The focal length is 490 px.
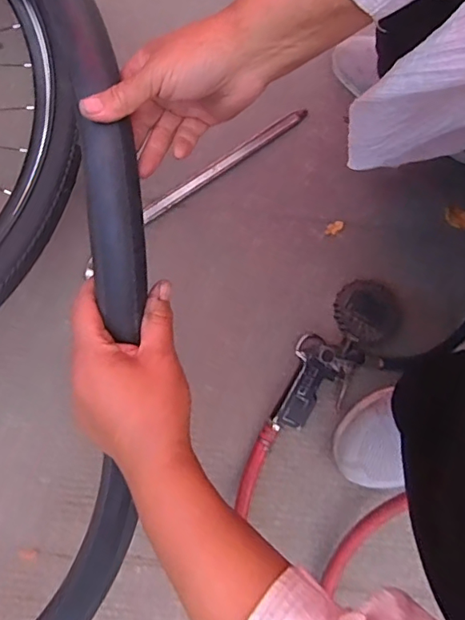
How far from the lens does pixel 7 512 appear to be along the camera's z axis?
0.61m

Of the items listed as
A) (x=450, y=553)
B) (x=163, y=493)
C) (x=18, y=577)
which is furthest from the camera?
(x=18, y=577)

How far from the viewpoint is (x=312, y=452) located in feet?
2.17

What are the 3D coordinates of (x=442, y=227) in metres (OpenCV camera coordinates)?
(0.273, -0.120, 0.686)

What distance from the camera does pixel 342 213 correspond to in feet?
2.16

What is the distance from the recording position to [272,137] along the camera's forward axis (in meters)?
0.64

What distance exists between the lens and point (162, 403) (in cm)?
34.3

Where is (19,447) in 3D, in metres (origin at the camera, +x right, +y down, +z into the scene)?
(-0.251, 0.148, 0.612)

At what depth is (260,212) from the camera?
25.27 inches

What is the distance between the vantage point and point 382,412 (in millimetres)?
634

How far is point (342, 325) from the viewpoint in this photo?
64.5 cm

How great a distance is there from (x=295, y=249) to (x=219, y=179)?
0.13m

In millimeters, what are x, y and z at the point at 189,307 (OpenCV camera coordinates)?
(-57, -11, 633)

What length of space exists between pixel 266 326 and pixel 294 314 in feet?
0.13

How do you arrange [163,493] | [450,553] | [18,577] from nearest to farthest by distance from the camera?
[163,493], [450,553], [18,577]

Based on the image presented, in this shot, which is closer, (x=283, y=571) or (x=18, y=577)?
(x=283, y=571)

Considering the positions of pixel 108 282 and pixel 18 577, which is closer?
pixel 108 282

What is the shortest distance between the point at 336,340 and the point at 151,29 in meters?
0.48

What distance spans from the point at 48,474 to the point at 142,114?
1.474 ft

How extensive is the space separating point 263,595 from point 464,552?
121mm

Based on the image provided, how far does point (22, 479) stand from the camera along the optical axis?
61.3 cm

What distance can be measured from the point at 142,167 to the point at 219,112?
0.07 metres
